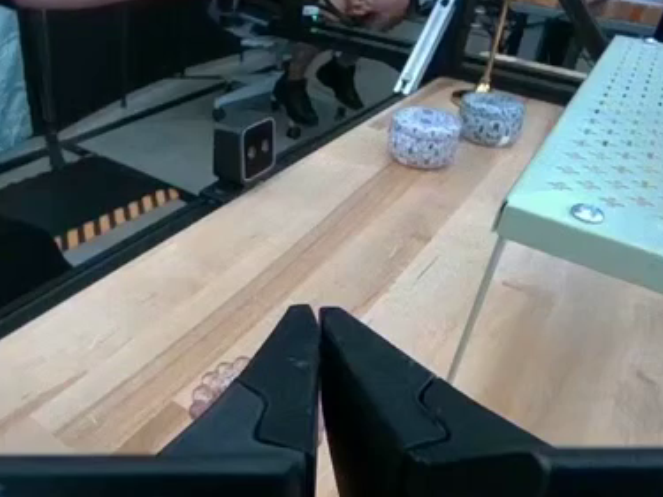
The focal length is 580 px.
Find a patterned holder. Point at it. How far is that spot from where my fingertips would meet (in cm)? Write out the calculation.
Where the fingertips would meet: pixel (326, 340), depth ≈ 10.9 cm
Patterned holder: pixel (490, 108), depth ≈ 54.8 cm
Ahead = object depth − fingertip depth = 54.8 − 10.9 = 43.9 cm
Right of the fingertips ≈ 20.0 cm
Down from the fingertips ≈ -14.6 cm
Straight-line distance = √(ahead² + right² + down²) = √(43.9² + 20.0² + (-14.6)²) = 50.4 cm
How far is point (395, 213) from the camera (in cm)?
43.8
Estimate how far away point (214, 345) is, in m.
0.305
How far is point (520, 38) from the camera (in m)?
1.629
